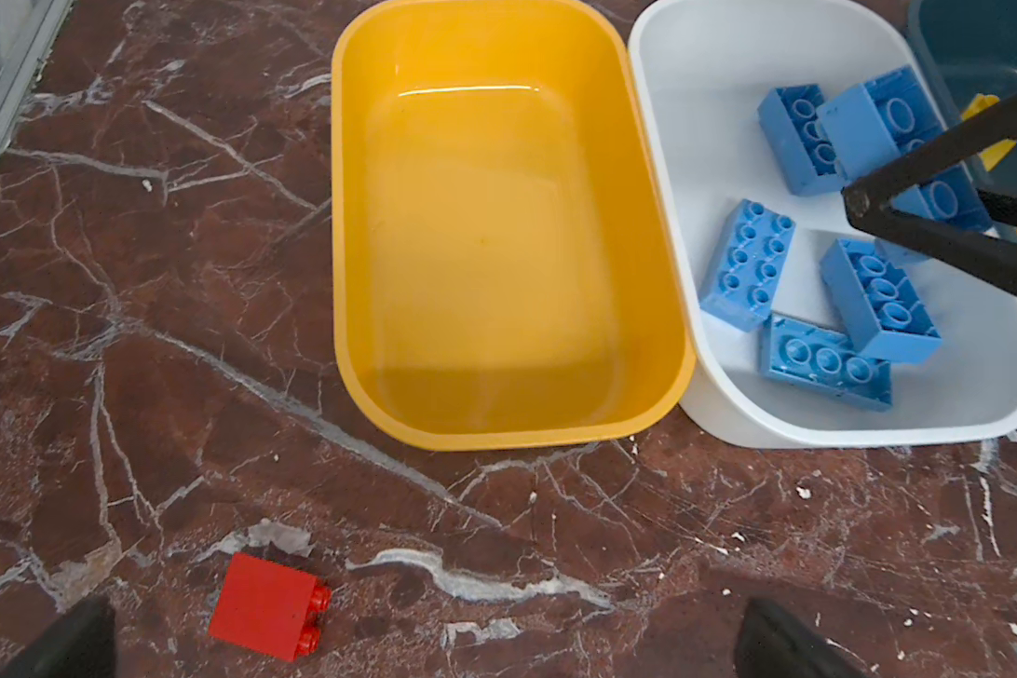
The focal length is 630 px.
Q: Which is it in the photo: is the shallow yellow plastic tub seen at (511, 336) to the left or to the right of the shallow white plastic tub seen at (722, 45)?
(a) right (b) left
A: b
Q: Getting the shallow white plastic tub seen at (722, 45) to the short red lego seen at (269, 603) means moving it which way on screen, right or left?
(a) left (b) right
A: a
Q: Moving the blue lego seen at (809, 356) toward the short red lego seen at (269, 603): is that a move to the left or to the right in this view?
(a) right (b) left
A: b
Q: Check this for me: is the short red lego seen at (269, 603) wider than 30 mm?
(a) Yes (b) No
A: a
Q: For moving the shallow yellow plastic tub seen at (511, 336) to the short red lego seen at (269, 603), state the direction in the image: up or down.
(a) up (b) down
A: b
